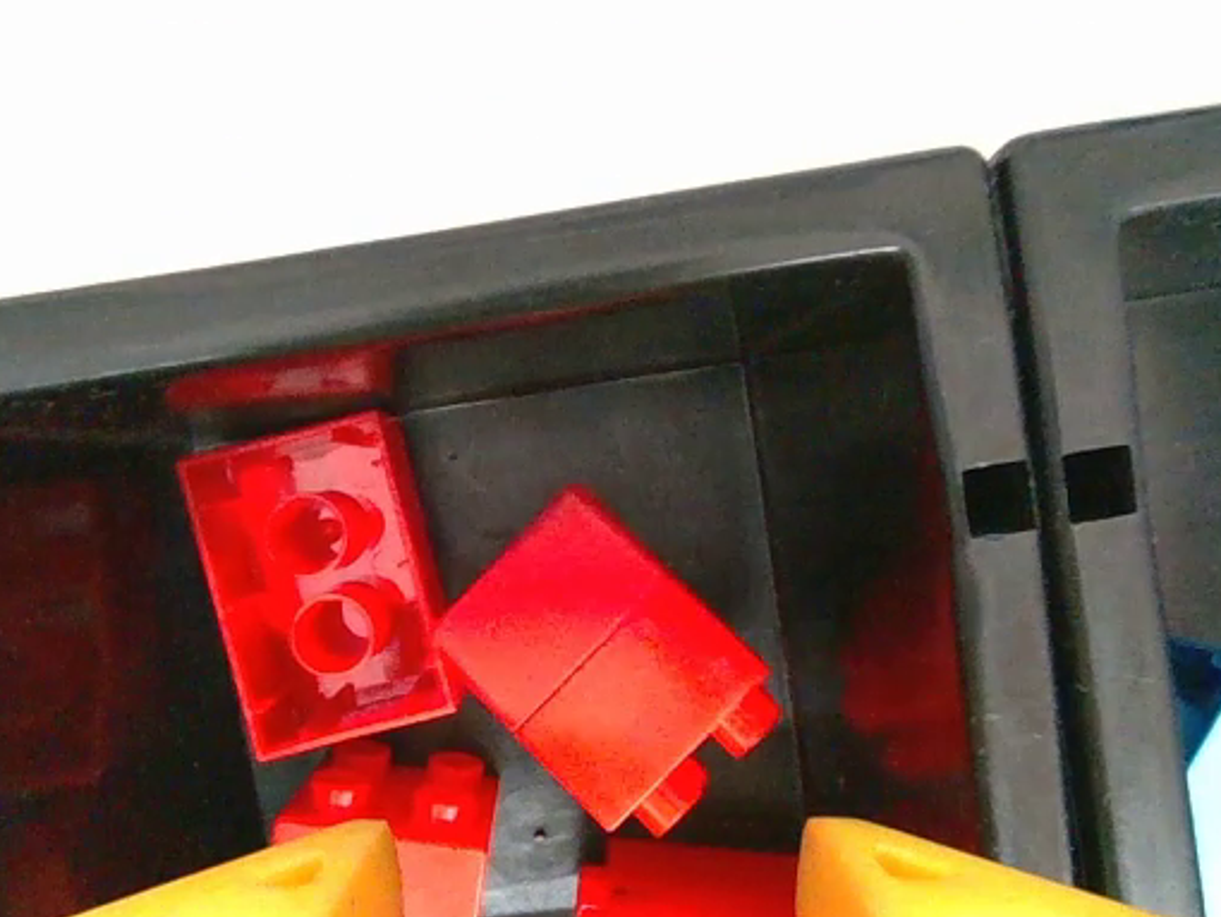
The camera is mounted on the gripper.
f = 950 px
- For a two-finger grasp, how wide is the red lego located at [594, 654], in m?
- approximately 0.039 meters
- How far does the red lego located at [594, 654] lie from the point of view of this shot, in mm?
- approximately 134 millimeters
